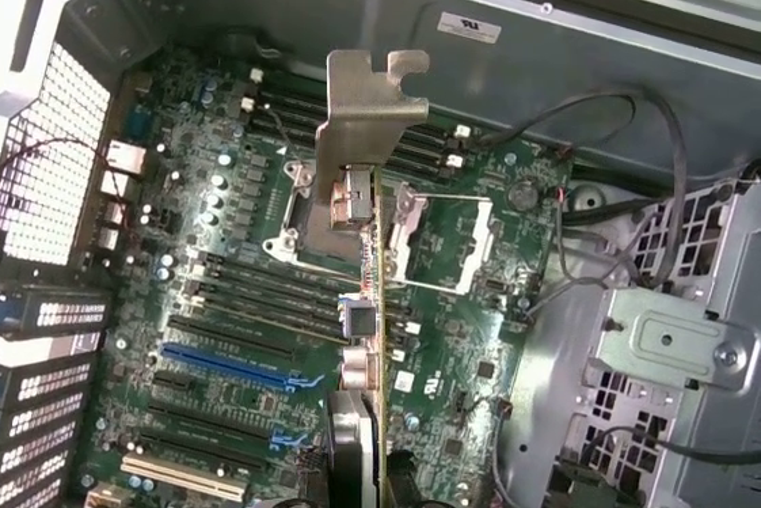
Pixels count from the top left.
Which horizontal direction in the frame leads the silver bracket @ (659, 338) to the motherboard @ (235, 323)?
left
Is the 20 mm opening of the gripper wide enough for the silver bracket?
No
